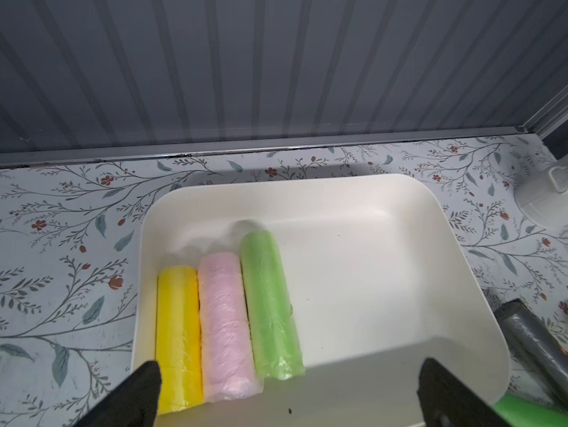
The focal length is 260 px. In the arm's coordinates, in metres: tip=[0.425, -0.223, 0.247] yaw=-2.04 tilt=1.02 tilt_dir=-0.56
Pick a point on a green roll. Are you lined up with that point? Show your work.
Green roll: pixel (267, 303)
Where the gripper would land if lowered straight down: (258, 385)
Gap right in the picture ≈ 0.005 m
Gap up in the picture ≈ 0.070 m
Picture right, in the arm's axes = (cos(yaw), sin(yaw)) = (cos(-2.04), sin(-2.04)) = (-0.452, -0.892)
Picture up, in the arm's axes = (-sin(yaw), cos(yaw)) = (0.892, -0.452)
Move = gap right × picture right + gap up × picture up = 0.005 × (-0.452, -0.892) + 0.070 × (0.892, -0.452) = (0.060, -0.036) m
Goal = tip + move = (0.425, -0.223) + (0.060, -0.036) = (0.485, -0.259) m
Distance to move = √(0.060² + (-0.036)²) = 0.070 m
Lined up (within 0.02 m)? 0.070 ≥ 0.02, so no
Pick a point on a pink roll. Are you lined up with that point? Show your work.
Pink roll: pixel (225, 323)
Where the gripper would land if lowered straight down: (258, 385)
Gap right in the picture ≈ -0.037 m
Gap up in the picture ≈ 0.050 m
Picture right, in the arm's axes = (cos(yaw), sin(yaw)) = (cos(-2.04), sin(-2.04)) = (-0.452, -0.892)
Picture up, in the arm's axes = (-sin(yaw), cos(yaw)) = (0.892, -0.452)
Move = gap right × picture right + gap up × picture up = -0.037 × (-0.452, -0.892) + 0.050 × (0.892, -0.452) = (0.061, 0.010) m
Goal = tip + move = (0.425, -0.223) + (0.061, 0.010) = (0.486, -0.213) m
Distance to move = √(0.061² + 0.010²) = 0.062 m
Lined up (within 0.02 m)? 0.062 ≥ 0.02, so no
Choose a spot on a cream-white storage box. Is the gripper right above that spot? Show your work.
Cream-white storage box: pixel (379, 242)
Where the gripper would land if lowered straight down: (258, 385)
Gap right in the picture ≈ 0.171 m
Gap up in the picture ≈ 0.172 m
Picture right, in the arm's axes = (cos(yaw), sin(yaw)) = (cos(-2.04), sin(-2.04)) = (-0.452, -0.892)
Picture up, in the arm's axes = (-sin(yaw), cos(yaw)) = (0.892, -0.452)
Move = gap right × picture right + gap up × picture up = 0.171 × (-0.452, -0.892) + 0.172 × (0.892, -0.452) = (0.076, -0.230) m
Goal = tip + move = (0.425, -0.223) + (0.076, -0.230) = (0.501, -0.453) m
Distance to move = √(0.076² + (-0.230)²) = 0.242 m
Lined up (within 0.02 m)? 0.242 ≥ 0.02, so no
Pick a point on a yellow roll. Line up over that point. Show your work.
Yellow roll: pixel (176, 334)
Where the gripper would land if lowered straight down: (258, 385)
Gap right in the picture ≈ -0.083 m
Gap up in the picture ≈ 0.039 m
Picture right, in the arm's axes = (cos(yaw), sin(yaw)) = (cos(-2.04), sin(-2.04)) = (-0.452, -0.892)
Picture up, in the arm's axes = (-sin(yaw), cos(yaw)) = (0.892, -0.452)
Move = gap right × picture right + gap up × picture up = -0.083 × (-0.452, -0.892) + 0.039 × (0.892, -0.452) = (0.072, 0.056) m
Goal = tip + move = (0.425, -0.223) + (0.072, 0.056) = (0.497, -0.167) m
Distance to move = √(0.072² + 0.056²) = 0.091 m
Lined up before the move (within 0.02 m)? 0.091 ≥ 0.02, so no
